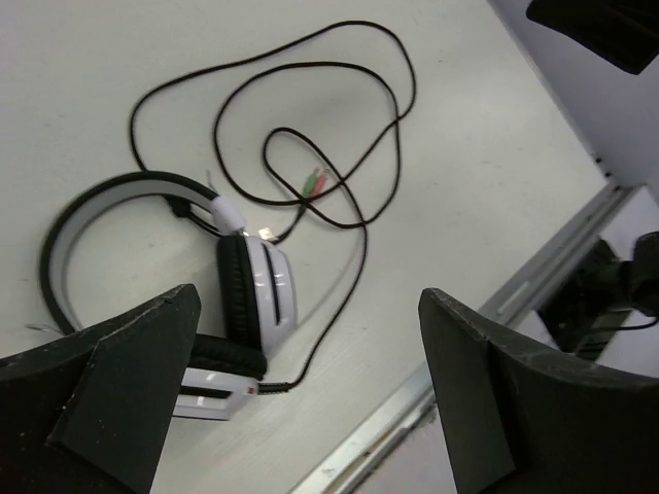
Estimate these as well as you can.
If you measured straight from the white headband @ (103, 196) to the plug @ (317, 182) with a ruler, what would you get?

206 mm

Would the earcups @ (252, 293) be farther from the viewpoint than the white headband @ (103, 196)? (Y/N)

N

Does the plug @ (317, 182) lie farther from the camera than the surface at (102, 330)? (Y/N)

Y

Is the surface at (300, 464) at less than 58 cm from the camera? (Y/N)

Y

